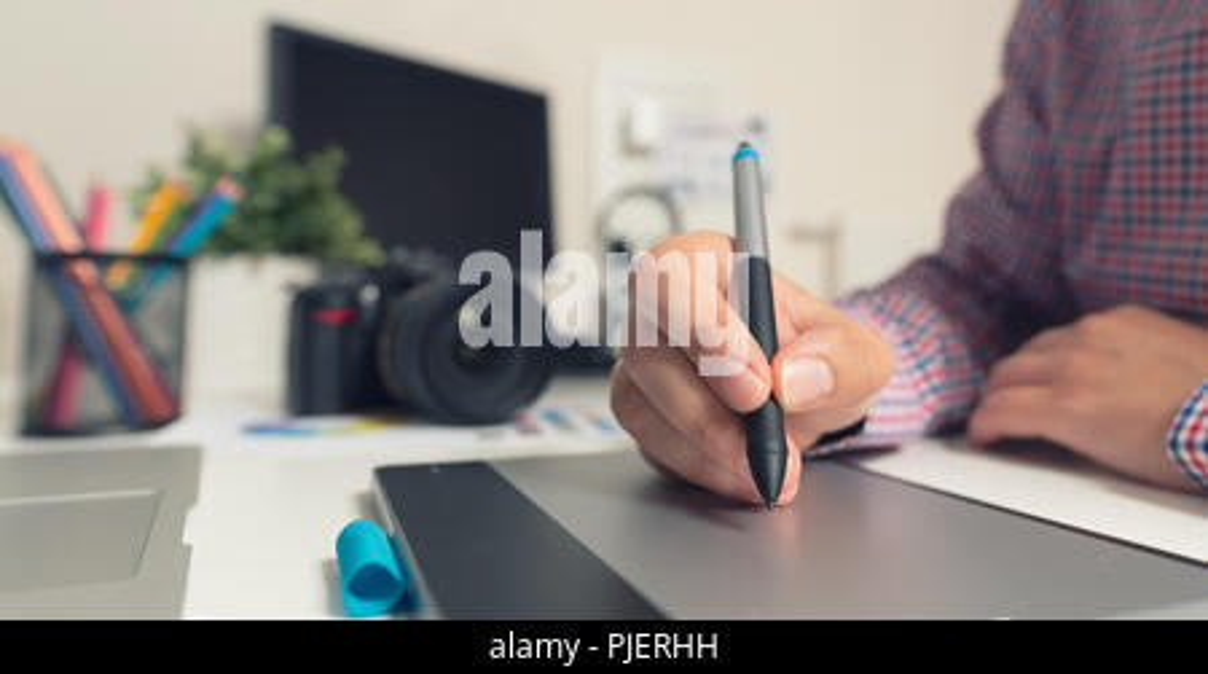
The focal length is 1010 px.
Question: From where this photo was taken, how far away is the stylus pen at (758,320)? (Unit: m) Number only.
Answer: 0.421

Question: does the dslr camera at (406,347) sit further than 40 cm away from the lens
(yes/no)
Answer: Yes

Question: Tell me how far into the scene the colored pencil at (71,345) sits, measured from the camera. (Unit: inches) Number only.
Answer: 24.7

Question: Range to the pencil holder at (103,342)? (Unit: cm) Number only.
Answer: 63.4

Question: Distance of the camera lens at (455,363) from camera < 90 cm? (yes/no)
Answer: Yes

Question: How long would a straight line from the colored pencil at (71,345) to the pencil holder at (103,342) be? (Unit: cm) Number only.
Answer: 1.8

